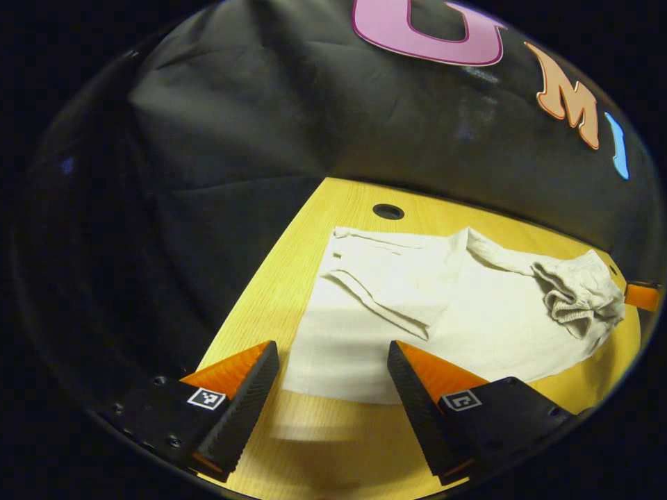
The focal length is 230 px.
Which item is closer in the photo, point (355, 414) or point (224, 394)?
point (224, 394)

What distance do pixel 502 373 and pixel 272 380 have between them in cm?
18.2

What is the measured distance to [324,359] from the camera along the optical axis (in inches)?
5.48

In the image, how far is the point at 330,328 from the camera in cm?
16.2

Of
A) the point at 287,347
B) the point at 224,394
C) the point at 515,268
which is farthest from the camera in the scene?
the point at 515,268

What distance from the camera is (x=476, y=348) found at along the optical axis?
14.1cm

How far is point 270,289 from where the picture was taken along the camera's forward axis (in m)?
0.191

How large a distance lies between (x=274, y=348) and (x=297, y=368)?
23 millimetres

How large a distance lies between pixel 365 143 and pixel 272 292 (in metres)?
0.309

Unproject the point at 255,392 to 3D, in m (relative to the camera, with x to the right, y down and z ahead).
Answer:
(-0.041, 0.084, 0.088)

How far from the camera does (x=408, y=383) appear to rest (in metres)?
0.094

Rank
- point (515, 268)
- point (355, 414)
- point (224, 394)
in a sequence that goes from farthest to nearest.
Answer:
point (515, 268)
point (355, 414)
point (224, 394)

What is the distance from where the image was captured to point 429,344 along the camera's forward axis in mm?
152

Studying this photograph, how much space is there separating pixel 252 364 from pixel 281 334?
5.0 cm

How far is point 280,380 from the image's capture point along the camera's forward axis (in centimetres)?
12.3

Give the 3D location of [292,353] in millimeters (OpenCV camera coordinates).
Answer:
(-29, 84, 141)

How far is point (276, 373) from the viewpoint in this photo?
123mm

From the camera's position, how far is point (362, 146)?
1.118 feet

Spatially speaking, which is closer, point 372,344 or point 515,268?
point 372,344

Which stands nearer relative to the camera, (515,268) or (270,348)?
(270,348)

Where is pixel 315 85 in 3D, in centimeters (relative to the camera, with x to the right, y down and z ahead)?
(-2.9, -29.9, 26.2)

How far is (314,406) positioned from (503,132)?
1.629 feet

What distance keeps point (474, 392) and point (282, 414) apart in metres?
0.113
